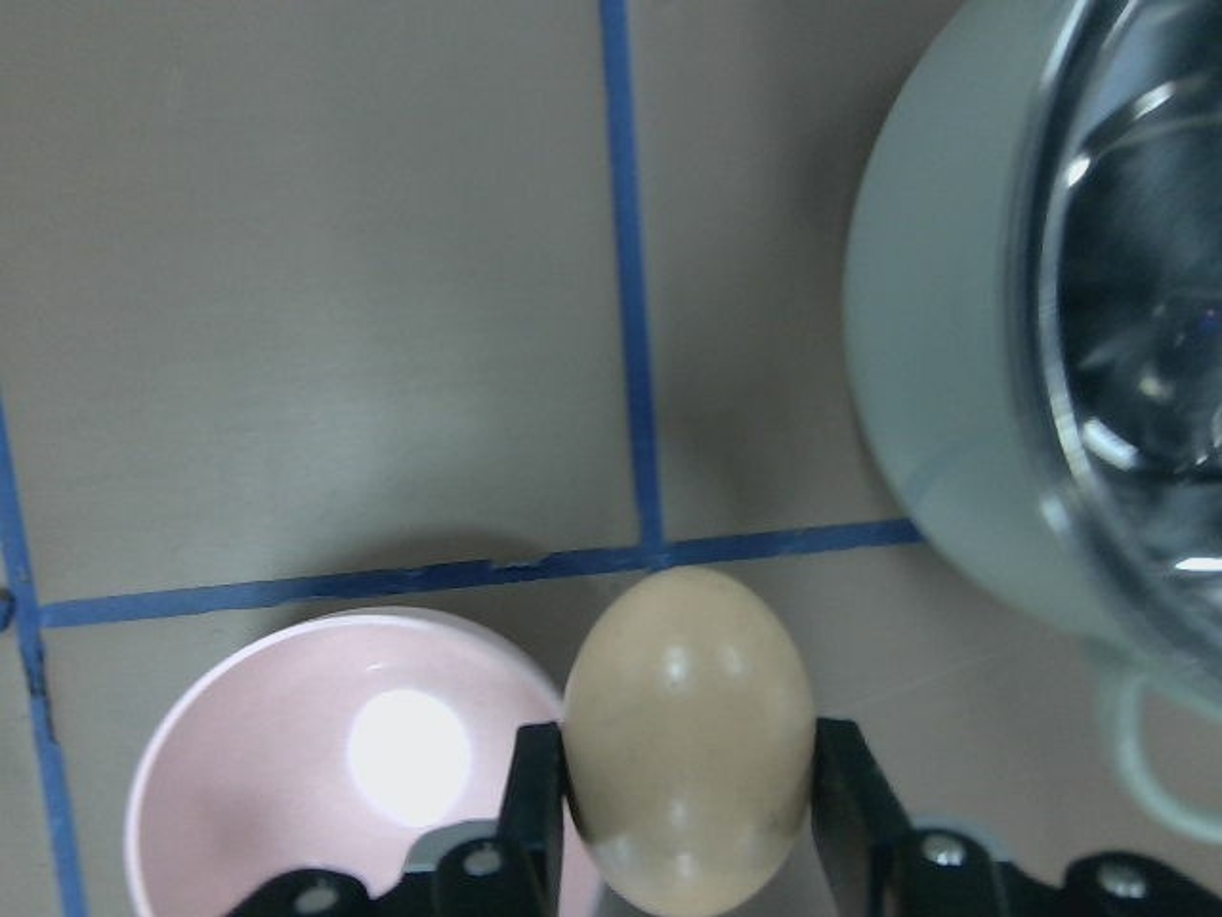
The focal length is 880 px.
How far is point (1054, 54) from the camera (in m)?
0.193
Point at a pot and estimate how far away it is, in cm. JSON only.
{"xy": [1033, 276], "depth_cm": 19.6}
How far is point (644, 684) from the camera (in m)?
0.151
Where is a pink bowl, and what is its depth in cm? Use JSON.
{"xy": [350, 734], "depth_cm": 34.0}
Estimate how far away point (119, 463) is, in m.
0.333
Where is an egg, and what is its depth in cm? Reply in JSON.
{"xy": [690, 707], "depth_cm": 14.8}
